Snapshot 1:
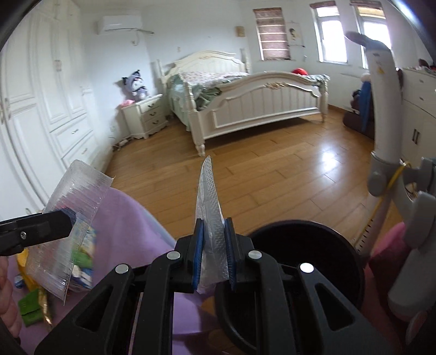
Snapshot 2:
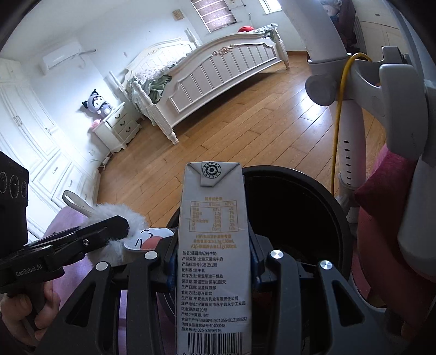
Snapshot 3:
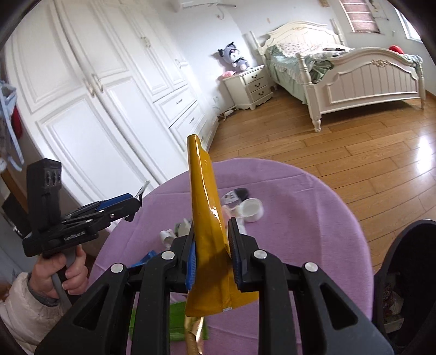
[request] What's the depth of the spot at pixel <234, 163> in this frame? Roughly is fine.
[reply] 0.4 metres
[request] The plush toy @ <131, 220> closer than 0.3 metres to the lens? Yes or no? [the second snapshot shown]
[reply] yes
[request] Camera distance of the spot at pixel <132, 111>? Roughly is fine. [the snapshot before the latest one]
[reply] 2.5 metres
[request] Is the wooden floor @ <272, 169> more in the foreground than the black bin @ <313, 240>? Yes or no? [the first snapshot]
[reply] no
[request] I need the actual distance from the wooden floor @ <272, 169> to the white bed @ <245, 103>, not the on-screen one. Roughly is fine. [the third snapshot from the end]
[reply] 0.7 metres
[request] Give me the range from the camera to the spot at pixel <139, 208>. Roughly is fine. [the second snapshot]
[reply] 1.1 metres
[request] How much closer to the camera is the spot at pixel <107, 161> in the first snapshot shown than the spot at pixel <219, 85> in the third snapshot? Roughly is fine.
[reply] 0.5 metres
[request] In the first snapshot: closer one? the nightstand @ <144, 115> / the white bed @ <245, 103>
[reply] the white bed
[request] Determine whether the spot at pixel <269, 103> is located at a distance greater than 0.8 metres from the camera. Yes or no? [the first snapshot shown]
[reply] yes
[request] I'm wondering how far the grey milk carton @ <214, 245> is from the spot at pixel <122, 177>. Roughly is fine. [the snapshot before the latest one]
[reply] 1.9 metres
